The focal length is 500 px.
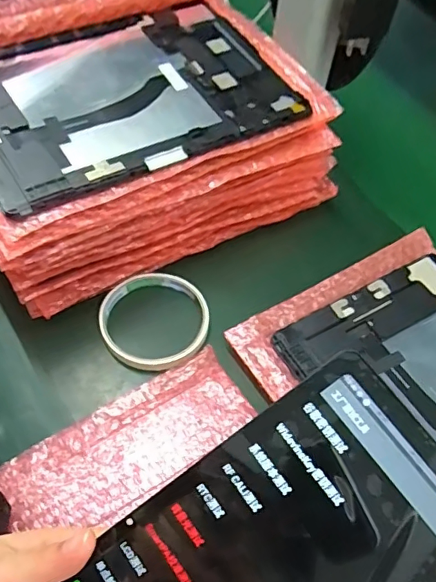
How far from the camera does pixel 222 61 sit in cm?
46.2

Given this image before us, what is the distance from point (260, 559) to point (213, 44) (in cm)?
41.5

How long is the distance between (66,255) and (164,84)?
16.0 centimetres

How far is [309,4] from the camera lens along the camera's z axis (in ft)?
1.462

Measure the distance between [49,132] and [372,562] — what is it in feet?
1.133

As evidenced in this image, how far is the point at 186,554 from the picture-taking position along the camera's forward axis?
0.198m

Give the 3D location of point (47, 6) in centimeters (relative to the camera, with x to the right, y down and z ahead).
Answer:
(-13.4, -20.7, 44.4)

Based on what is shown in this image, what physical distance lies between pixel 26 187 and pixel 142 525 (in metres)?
0.237

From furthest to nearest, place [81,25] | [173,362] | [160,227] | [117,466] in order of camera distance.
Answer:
[81,25] → [160,227] → [173,362] → [117,466]

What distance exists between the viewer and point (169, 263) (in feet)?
1.411

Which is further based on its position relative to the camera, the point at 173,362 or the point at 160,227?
the point at 160,227

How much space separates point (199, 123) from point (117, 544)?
12.19 inches

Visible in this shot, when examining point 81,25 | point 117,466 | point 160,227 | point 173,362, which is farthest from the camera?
point 81,25

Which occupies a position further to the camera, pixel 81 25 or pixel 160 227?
pixel 81 25

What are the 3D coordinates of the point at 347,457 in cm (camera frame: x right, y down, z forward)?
(5.5, 7.2, 20.3)

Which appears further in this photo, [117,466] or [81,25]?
[81,25]

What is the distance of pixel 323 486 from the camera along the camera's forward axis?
0.200m

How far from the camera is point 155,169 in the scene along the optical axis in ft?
1.244

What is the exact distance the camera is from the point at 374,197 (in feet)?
1.620

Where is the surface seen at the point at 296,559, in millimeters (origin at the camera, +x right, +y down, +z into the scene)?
(33, 113, 190)

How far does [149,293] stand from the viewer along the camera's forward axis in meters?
0.418

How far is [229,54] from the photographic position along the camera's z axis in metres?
0.469

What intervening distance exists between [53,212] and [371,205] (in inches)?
11.24
